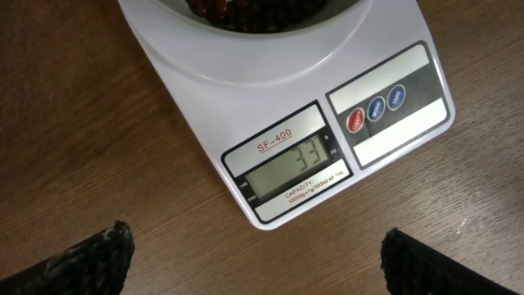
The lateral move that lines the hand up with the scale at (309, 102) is 3 centimetres to the right.
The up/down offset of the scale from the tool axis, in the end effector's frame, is 3 centimetres up.
